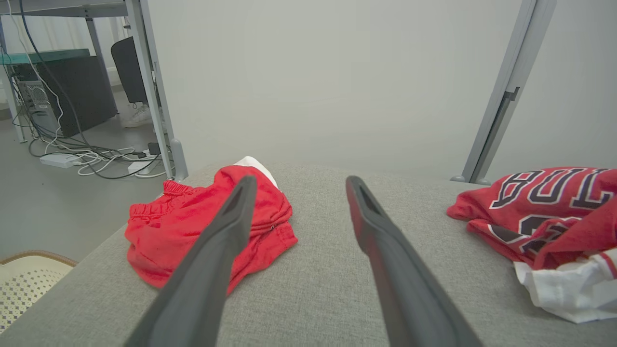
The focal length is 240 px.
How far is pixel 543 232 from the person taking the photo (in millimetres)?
226

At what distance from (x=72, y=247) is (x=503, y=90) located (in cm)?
131.3

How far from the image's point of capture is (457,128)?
0.637m

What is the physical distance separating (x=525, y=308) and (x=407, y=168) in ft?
1.777

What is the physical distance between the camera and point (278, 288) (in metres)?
0.218

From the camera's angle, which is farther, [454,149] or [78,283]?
[454,149]

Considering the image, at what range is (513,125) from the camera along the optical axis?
605 mm

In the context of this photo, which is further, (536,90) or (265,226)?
(536,90)

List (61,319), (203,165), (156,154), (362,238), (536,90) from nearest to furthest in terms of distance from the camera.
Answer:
(362,238), (61,319), (536,90), (203,165), (156,154)

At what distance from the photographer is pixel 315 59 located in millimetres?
638

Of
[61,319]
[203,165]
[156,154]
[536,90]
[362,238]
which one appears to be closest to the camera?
[362,238]

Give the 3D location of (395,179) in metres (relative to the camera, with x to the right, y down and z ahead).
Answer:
(0.153, 0.022, 0.421)

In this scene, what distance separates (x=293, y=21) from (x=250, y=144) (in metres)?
0.392

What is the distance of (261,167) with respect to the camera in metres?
0.313

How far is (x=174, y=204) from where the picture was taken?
0.290 meters

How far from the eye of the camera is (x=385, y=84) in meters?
0.629

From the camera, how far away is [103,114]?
64.98 inches

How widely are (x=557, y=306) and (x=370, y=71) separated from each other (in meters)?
0.574

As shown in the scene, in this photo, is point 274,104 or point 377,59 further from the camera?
point 274,104

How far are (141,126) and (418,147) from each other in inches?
70.05

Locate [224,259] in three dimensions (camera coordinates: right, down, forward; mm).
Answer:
(-25, 27, 70)

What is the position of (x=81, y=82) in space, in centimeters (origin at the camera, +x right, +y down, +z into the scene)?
(-146.6, -54.7, 146.1)

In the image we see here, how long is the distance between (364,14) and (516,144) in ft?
1.738
